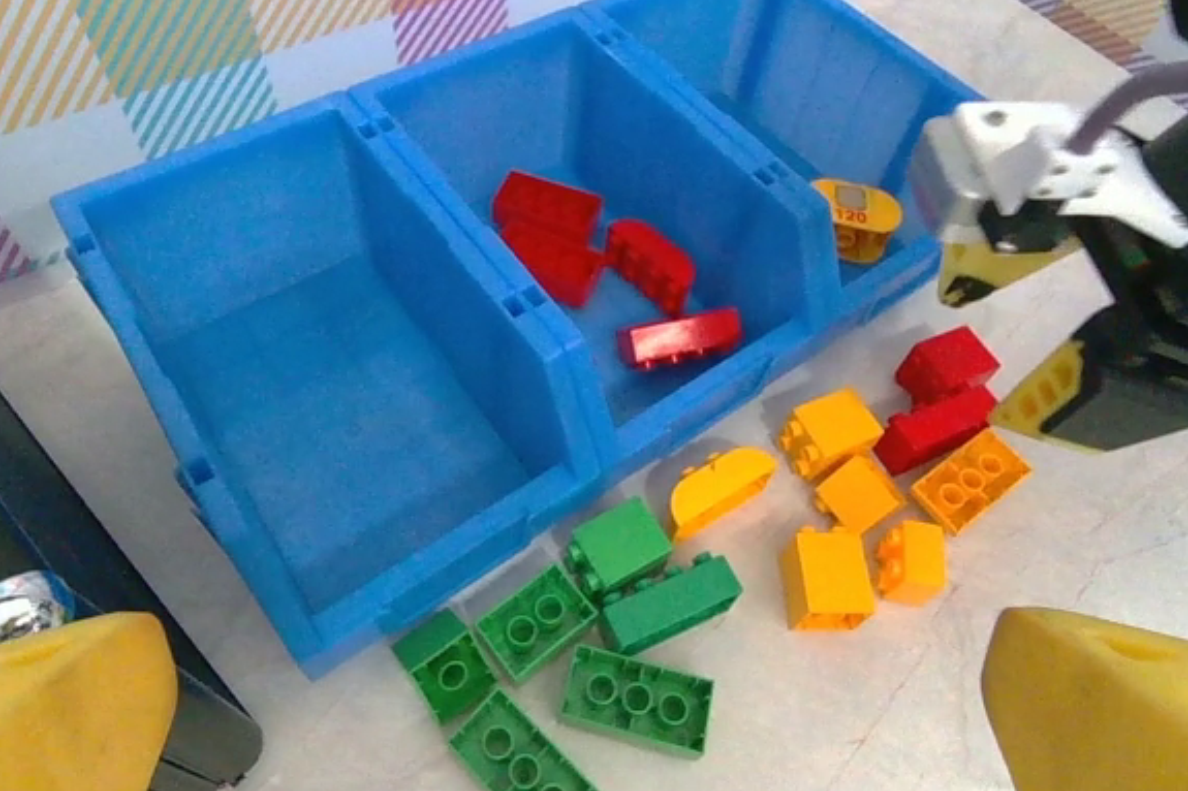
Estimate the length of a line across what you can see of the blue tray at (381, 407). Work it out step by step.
Real size ~ 24.8 cm
Edge pixels: (459, 51), (658, 455)
Size in the image = sqrt((658 - 459)**2 + (455 - 51)**2) = 450 px
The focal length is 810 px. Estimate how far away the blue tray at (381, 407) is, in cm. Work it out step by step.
Distance from the camera = focal length * real size / size in the image = 810 * 24.8 / 450 = 44.6 cm
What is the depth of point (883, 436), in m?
0.443
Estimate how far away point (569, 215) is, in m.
0.510
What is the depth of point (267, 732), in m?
0.355
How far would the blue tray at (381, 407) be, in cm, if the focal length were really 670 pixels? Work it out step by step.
Distance from the camera = focal length * real size / size in the image = 670 * 24.8 / 450 = 36.9 cm
